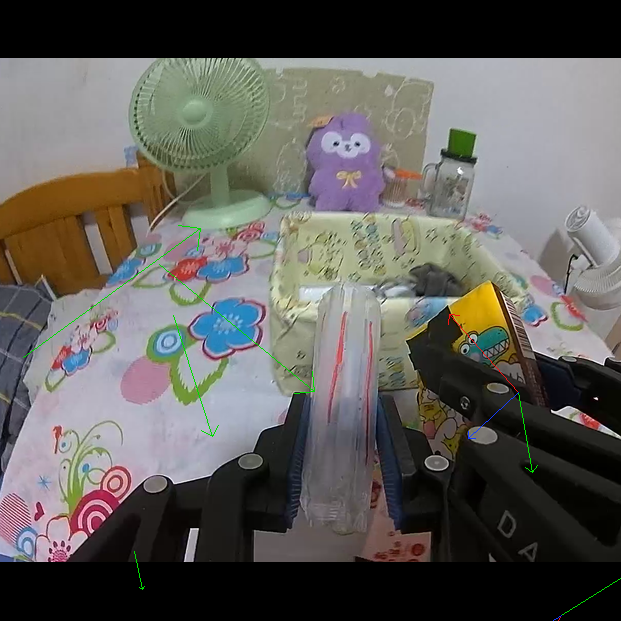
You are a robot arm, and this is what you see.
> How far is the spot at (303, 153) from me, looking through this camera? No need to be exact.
about 24 inches
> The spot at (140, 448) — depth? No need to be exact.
about 8 inches
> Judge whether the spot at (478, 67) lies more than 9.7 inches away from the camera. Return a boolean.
true
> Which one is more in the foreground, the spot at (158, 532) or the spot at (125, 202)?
the spot at (158, 532)
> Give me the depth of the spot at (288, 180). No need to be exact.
about 26 inches
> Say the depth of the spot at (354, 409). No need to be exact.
about 4 inches
